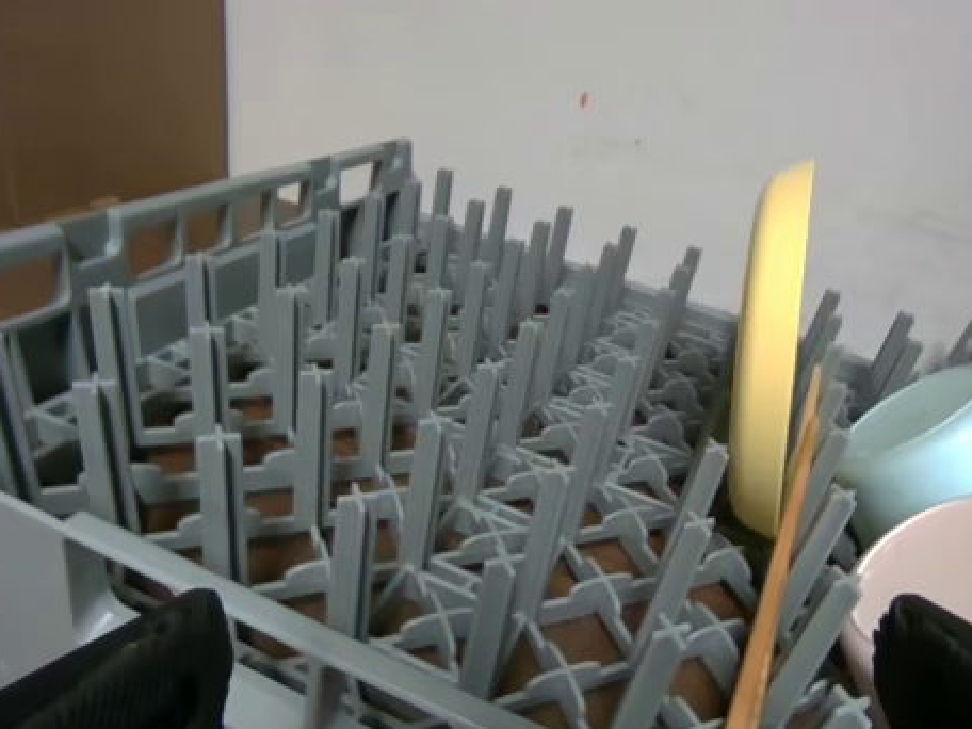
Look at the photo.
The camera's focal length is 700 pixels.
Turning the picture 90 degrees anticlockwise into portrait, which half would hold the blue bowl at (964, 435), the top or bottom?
Top.
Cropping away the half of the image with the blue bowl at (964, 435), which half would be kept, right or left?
Left.
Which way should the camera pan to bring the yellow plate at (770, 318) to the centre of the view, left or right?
Right.
